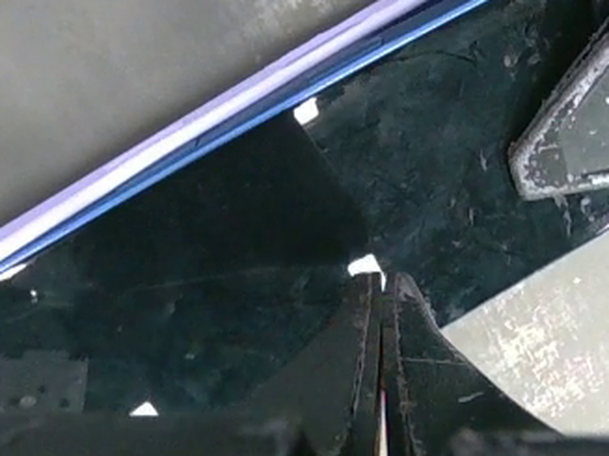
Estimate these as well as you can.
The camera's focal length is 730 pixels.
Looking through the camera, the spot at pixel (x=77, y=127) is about 14.6 centimetres away.
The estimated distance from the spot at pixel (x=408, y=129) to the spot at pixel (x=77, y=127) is 6.6 centimetres.
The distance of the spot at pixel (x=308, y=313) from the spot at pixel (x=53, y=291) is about 5.2 centimetres.
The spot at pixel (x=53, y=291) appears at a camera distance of 14.5 centimetres.
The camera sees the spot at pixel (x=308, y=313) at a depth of 16.3 centimetres.
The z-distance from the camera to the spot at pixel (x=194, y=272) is 15.1 centimetres.
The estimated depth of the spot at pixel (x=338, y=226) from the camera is 15.6 centimetres.
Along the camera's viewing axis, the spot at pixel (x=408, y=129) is 15.1 centimetres out.
